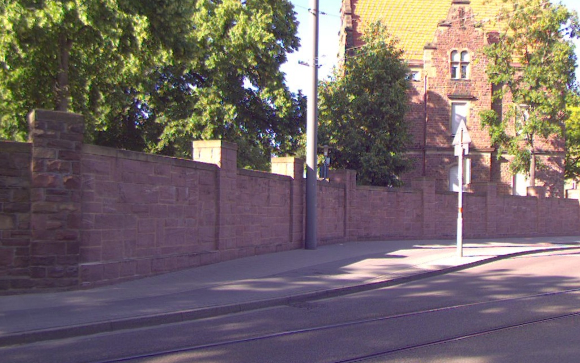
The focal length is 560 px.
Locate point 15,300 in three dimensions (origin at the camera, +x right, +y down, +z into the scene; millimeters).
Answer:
(-3881, 1627, 8026)

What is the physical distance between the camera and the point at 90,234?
31.2ft

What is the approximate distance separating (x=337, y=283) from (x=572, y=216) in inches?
1097

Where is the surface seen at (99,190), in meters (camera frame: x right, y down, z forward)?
(-3.23, 0.15, 9.70)

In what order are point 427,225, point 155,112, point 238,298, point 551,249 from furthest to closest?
point 155,112 > point 427,225 > point 551,249 > point 238,298

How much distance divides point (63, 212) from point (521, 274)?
9679 millimetres

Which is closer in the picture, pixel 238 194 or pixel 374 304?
pixel 374 304

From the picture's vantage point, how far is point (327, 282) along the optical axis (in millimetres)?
10253

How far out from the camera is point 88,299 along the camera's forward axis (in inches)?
320

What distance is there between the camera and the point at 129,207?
34.0 feet

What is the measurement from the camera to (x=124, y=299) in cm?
803

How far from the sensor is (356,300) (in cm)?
899

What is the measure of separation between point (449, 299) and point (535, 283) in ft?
10.1

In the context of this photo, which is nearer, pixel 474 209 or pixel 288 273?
pixel 288 273

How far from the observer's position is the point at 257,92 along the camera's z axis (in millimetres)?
32812

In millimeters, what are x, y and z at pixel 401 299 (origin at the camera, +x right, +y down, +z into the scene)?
(1841, 1859, 9015)

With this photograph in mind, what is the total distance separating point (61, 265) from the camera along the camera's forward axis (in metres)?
9.13

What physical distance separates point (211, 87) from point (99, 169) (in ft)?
75.7

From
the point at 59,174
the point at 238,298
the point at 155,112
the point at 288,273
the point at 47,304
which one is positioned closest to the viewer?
the point at 47,304

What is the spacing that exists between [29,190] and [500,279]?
30.1ft

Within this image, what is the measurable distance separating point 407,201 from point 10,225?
57.4 ft

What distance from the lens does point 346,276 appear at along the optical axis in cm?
1084

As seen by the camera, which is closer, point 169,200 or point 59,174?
point 59,174
